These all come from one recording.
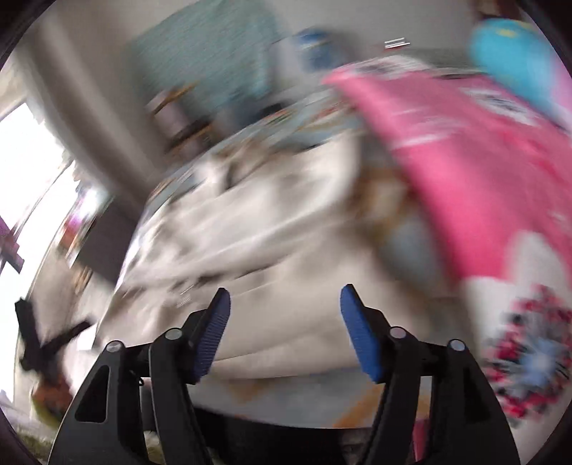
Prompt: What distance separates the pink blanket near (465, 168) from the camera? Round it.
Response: 21 centimetres

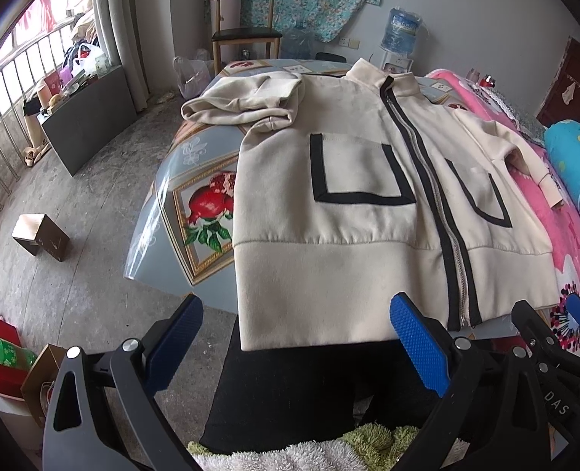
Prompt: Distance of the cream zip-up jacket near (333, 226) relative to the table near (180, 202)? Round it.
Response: 17 centimetres

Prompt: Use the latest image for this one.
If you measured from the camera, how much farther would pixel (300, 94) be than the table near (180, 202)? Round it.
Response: 10 centimetres

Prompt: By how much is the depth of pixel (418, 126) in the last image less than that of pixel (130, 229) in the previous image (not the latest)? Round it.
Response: 105 centimetres

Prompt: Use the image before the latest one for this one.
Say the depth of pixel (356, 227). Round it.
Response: 25 centimetres

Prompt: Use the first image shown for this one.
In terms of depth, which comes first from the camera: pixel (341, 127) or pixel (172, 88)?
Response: pixel (341, 127)

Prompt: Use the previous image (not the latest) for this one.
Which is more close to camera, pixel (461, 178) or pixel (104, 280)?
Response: pixel (461, 178)

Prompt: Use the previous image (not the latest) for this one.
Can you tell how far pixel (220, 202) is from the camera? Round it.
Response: 38 centimetres

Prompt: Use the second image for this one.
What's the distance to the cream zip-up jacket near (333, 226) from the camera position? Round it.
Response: 22 centimetres

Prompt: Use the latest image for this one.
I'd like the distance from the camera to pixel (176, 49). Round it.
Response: 104 centimetres

